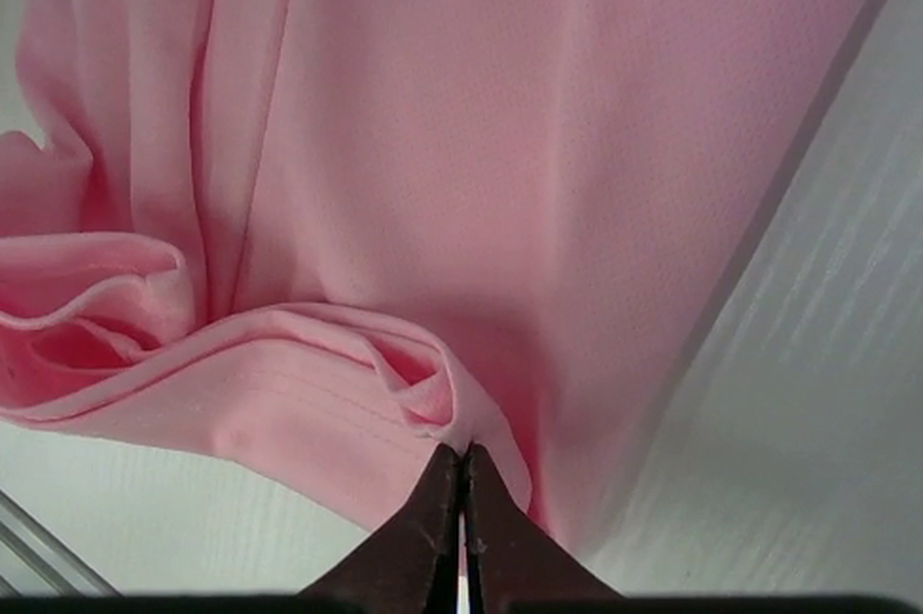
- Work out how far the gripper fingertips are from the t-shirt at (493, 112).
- 74 millimetres
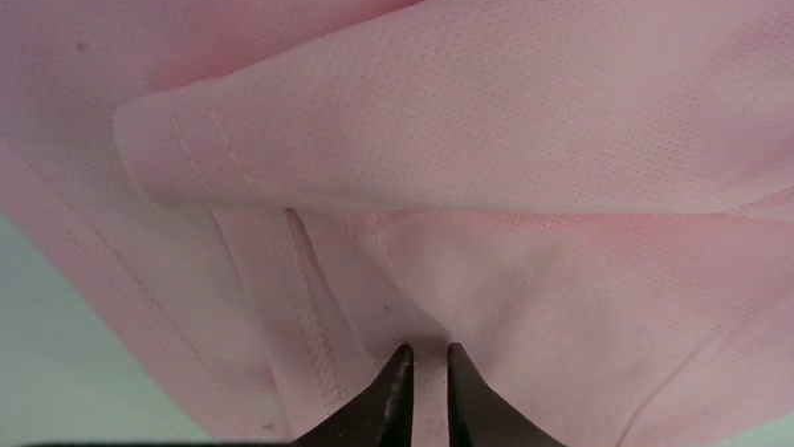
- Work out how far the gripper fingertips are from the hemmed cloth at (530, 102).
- 76 millimetres
